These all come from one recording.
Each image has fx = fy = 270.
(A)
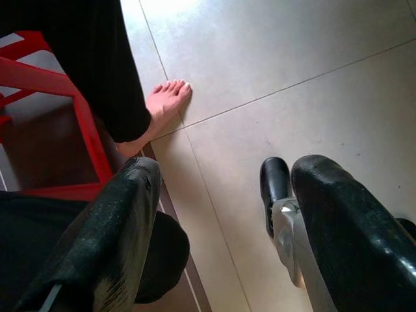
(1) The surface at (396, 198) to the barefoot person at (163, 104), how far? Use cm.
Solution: In the real scene, the surface at (396, 198) and the barefoot person at (163, 104) are separated by 60.8 cm, point to point.
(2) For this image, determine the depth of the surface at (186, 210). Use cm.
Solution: As far as I can tell, the surface at (186, 210) is 67.9 cm from the camera.
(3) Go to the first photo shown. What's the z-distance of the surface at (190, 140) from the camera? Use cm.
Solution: Seen from the camera, the surface at (190, 140) lies at a depth of 67.9 cm.
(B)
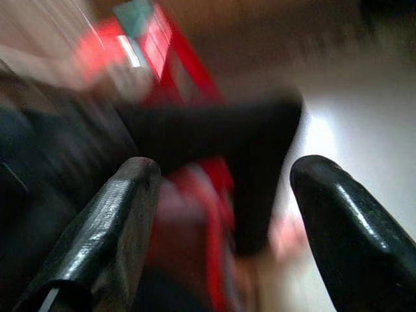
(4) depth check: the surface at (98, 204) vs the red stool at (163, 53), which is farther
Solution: Between the surface at (98, 204) and the red stool at (163, 53), the object deeper in the scene is the red stool at (163, 53).
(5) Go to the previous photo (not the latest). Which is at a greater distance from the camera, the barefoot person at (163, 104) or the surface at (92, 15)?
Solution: Of the barefoot person at (163, 104) and the surface at (92, 15), the camera is farther from the barefoot person at (163, 104).
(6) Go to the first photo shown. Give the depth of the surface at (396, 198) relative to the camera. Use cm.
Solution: The camera sees the surface at (396, 198) at a depth of 62.2 cm.
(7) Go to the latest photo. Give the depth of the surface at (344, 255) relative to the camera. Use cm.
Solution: From where the picture was taken, the surface at (344, 255) is about 6.6 cm away.
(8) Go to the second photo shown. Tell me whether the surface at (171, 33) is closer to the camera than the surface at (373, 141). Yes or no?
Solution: Yes.
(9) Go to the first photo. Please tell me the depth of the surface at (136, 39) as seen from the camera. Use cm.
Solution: The z-distance from the camera to the surface at (136, 39) is 68.4 cm.
